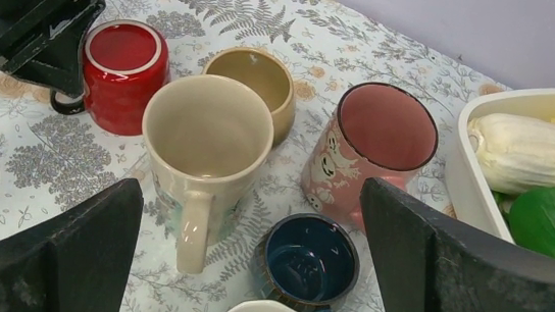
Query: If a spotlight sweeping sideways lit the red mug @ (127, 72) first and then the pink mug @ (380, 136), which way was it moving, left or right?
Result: right
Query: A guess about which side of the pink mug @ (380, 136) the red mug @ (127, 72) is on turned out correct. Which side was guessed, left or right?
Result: left
